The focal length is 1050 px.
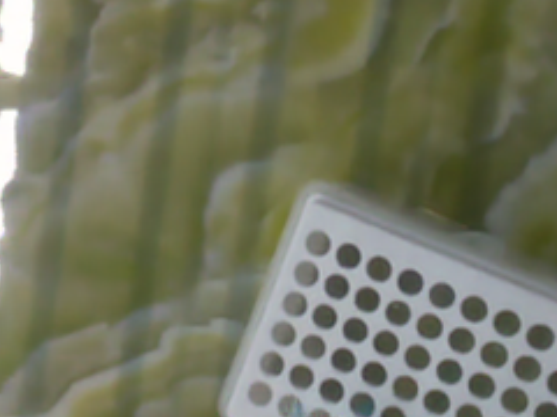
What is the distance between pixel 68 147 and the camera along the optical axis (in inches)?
16.25

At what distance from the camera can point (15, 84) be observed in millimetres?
417

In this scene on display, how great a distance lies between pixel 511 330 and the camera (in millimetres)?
320

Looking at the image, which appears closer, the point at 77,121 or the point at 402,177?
the point at 402,177

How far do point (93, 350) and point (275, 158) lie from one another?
10.5 cm

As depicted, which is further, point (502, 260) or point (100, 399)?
point (100, 399)

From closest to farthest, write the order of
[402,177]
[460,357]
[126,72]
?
[460,357], [402,177], [126,72]

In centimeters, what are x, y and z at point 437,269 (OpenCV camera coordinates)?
(4.9, 1.9, 32.2)

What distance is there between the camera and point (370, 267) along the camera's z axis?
329 millimetres

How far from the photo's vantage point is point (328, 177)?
387 millimetres

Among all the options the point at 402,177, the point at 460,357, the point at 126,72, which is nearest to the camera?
the point at 460,357

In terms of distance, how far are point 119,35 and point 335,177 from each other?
0.101 meters

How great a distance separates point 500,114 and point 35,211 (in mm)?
185

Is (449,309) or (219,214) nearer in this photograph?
(449,309)

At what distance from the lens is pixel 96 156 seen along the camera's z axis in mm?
410

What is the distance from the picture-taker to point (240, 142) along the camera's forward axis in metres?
0.395

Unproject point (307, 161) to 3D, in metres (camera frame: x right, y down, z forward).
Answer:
(0.011, -0.018, 0.389)

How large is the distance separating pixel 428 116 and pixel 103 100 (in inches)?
4.98

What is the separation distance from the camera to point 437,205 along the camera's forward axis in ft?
1.239

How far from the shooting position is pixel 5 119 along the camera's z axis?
419 mm

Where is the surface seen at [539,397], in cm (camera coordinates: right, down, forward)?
(7.9, 5.7, 31.6)

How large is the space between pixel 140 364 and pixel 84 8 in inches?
5.53

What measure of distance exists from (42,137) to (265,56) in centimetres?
9.6
